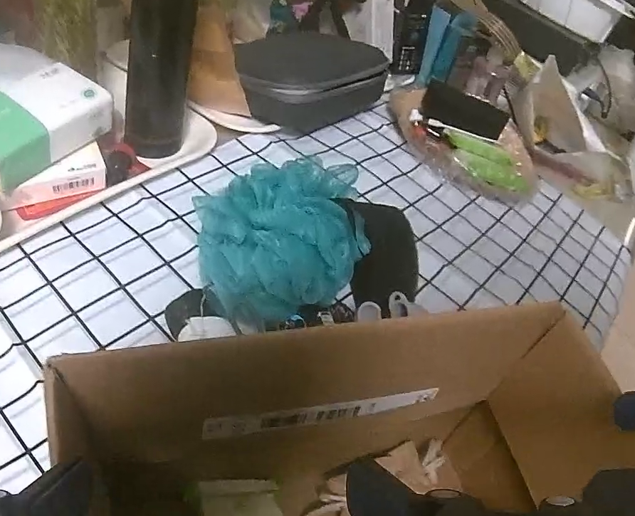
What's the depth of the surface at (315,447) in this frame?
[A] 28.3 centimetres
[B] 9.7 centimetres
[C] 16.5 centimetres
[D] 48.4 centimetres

A

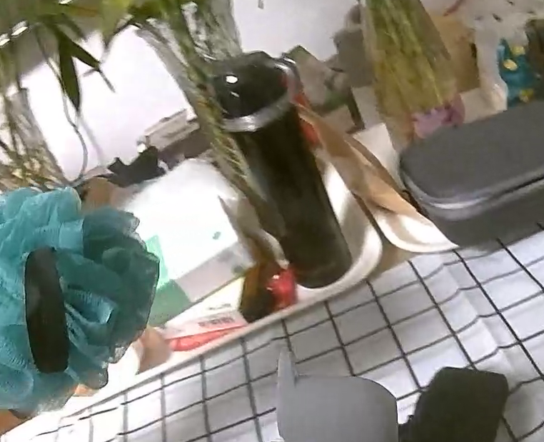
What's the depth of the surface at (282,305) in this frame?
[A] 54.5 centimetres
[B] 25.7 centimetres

A

